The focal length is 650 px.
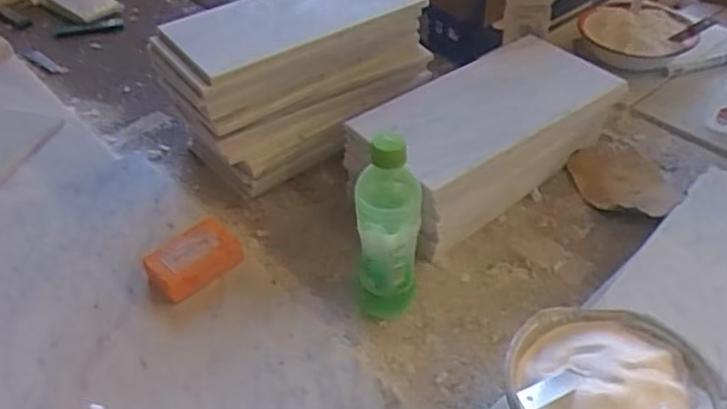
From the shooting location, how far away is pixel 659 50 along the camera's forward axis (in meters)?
0.91

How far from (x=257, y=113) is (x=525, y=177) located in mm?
316

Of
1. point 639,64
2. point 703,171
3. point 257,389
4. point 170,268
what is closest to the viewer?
point 257,389

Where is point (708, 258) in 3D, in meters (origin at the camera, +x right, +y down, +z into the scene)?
(0.348, 0.054, 0.662)

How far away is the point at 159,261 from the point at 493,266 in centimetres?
36.3

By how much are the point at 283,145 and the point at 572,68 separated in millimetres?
357

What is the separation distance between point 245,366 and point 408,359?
15.8cm

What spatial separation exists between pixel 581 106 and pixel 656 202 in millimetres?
147

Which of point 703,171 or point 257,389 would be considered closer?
point 257,389

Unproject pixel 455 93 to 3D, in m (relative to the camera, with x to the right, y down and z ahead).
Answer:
(0.105, -0.127, 0.748)

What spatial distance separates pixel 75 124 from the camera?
943mm

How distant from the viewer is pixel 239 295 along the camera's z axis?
69.0 cm

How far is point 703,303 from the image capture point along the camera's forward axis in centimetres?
62.2

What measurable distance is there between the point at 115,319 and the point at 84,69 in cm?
57.5

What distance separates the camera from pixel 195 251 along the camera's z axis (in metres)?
0.70

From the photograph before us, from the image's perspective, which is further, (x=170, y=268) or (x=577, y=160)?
(x=577, y=160)

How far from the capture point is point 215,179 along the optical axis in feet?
2.85

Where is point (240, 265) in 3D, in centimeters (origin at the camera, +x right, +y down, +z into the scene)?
(-13.6, 6.7, 71.8)

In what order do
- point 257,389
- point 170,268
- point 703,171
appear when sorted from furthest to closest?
point 703,171, point 170,268, point 257,389

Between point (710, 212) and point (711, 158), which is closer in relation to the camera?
point (710, 212)

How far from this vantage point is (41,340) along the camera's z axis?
66.1 centimetres

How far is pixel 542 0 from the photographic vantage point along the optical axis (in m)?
0.89

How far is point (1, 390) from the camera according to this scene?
62.2 cm
